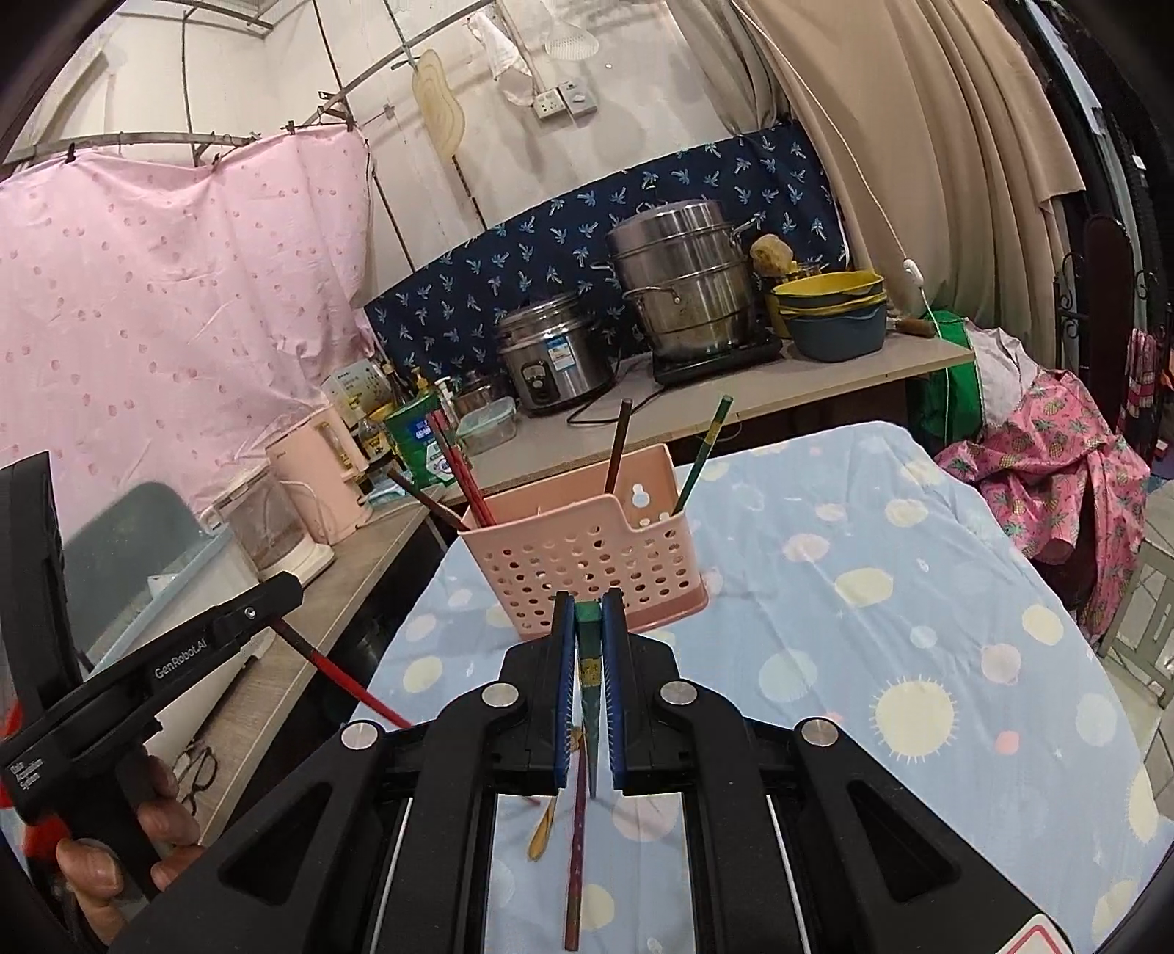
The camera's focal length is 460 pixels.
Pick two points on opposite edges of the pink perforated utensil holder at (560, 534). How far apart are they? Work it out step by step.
True span ≈ 17.8 cm
Opposite edges: (491, 586), (687, 526)
Span in the image = √((687 − 491)² + (586 − 526)²) = 205 px
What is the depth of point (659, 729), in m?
0.07
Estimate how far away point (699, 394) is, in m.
0.84
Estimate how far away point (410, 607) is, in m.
0.88
